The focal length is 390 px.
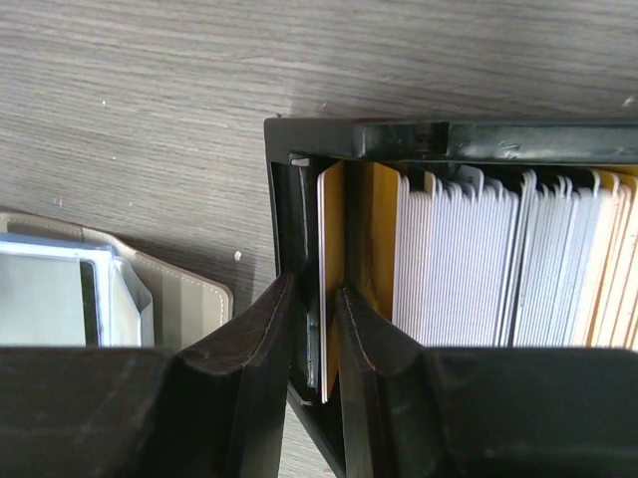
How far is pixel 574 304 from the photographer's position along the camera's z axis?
0.114m

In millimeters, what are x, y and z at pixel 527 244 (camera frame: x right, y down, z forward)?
(60, 2, 112)

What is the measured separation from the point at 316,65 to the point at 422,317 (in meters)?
0.107

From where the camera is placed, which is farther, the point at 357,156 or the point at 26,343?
the point at 26,343

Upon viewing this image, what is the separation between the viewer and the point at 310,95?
0.163 meters

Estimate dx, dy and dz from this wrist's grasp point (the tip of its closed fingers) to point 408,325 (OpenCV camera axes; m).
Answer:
(0.032, 0.011, -0.021)

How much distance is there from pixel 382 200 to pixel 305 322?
5.2 cm

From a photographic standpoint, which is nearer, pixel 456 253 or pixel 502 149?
pixel 502 149

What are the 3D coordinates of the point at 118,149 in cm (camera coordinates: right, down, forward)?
(-9.9, -4.3, 18.9)

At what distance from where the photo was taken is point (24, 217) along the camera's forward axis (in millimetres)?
214

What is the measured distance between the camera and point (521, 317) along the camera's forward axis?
0.391 feet

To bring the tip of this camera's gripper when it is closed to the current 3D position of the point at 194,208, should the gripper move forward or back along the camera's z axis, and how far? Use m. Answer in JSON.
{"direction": "forward", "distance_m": 0.041}

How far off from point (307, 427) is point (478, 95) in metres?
0.145

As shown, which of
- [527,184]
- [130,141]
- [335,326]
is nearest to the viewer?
[527,184]

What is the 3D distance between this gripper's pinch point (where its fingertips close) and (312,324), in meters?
0.016

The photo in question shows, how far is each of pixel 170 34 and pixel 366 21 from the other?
84mm

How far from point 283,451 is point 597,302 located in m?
0.189

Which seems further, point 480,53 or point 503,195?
point 480,53

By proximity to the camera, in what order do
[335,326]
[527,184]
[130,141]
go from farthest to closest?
[130,141]
[335,326]
[527,184]

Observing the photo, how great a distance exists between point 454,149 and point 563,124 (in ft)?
0.073

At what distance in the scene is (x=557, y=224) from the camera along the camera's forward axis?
0.357ft

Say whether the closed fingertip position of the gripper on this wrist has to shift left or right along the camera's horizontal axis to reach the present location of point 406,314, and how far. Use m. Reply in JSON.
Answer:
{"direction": "right", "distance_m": 0.031}

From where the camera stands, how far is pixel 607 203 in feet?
0.342

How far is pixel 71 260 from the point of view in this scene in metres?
0.198

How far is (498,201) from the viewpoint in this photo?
0.110 meters

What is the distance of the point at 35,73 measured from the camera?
0.186 meters

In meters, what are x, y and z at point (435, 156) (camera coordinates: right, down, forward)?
(0.025, -0.018, 0.086)
